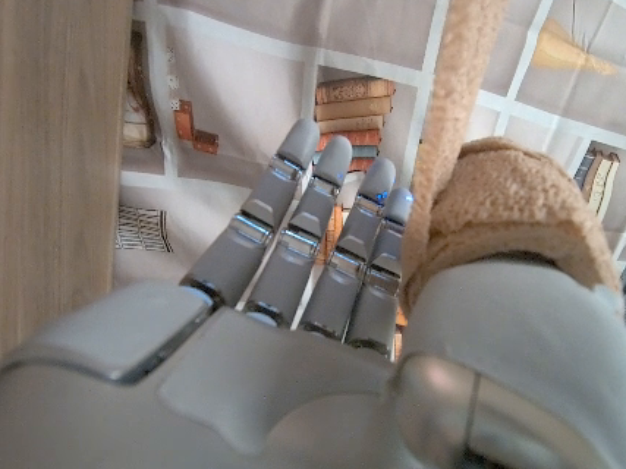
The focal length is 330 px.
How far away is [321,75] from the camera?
454mm

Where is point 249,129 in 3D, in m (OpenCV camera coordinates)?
(-0.083, -0.130, 0.461)

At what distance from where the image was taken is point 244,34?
17.38 inches

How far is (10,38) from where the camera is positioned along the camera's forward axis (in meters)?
0.27

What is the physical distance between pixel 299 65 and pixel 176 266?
32.6 centimetres

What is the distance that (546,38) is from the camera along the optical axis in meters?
0.44

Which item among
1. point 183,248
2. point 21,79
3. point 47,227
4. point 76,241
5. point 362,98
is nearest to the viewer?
point 21,79

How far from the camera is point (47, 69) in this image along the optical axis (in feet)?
1.03

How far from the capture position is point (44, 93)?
31.4 cm

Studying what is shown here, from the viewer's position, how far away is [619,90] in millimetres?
470

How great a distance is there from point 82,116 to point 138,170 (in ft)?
0.39

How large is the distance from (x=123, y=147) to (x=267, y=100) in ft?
0.67

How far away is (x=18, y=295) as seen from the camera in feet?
1.07

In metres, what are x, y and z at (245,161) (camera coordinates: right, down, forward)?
(-0.092, -0.093, 0.476)

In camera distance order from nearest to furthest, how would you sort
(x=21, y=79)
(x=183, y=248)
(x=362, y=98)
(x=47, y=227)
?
1. (x=21, y=79)
2. (x=47, y=227)
3. (x=362, y=98)
4. (x=183, y=248)

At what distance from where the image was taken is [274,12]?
0.44 m

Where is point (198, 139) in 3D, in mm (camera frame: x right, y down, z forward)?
(-153, -118, 471)

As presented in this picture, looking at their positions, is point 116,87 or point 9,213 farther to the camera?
point 116,87

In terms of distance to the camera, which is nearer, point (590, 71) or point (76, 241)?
point (76, 241)

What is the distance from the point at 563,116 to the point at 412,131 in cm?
24.8

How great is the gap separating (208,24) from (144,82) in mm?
109

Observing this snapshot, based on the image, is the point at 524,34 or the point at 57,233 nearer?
the point at 57,233

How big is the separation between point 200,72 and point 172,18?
5.7 cm
